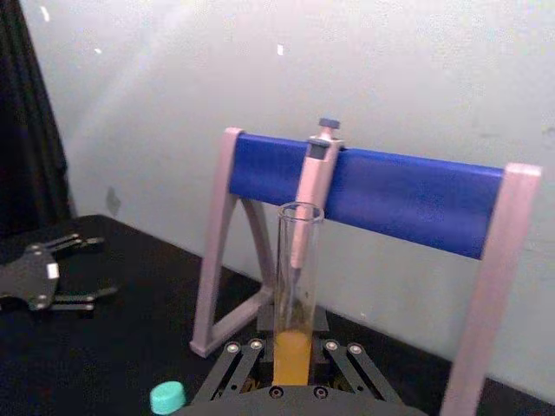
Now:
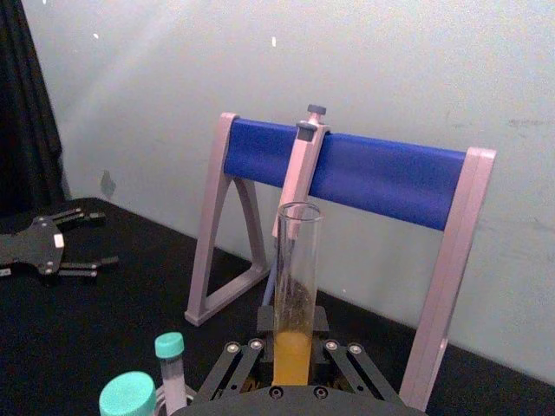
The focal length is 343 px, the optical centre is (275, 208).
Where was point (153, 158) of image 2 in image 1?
[158, 174]
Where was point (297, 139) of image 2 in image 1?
[307, 157]
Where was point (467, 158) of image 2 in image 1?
[507, 175]
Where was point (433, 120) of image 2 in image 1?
[457, 130]
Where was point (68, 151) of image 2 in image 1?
[73, 167]
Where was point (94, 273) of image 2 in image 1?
[91, 306]
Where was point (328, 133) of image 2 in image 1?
[342, 148]
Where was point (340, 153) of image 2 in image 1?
[356, 171]
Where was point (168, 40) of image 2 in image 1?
[171, 53]
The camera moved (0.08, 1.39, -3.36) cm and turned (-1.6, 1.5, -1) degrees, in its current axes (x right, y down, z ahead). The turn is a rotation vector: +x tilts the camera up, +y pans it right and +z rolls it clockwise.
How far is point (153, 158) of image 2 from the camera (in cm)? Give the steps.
Same point in image 1: (158, 174)
Lens distortion: small
Corrected for the turn = (158, 174) rotated by (1.6, -1.5, 1) degrees = (148, 162)
Parallax in x = 148 - 153 = -5 px, too small to triangulate
Depth by eye: about 70.4 cm
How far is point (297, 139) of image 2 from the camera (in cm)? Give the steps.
Same point in image 1: (307, 157)
Lens distortion: small
Corrected for the turn = (307, 157) rotated by (1.6, -1.5, 1) degrees = (299, 148)
Parallax in y = 148 - 139 = 9 px, too small to triangulate
Depth by eye: about 32.7 cm
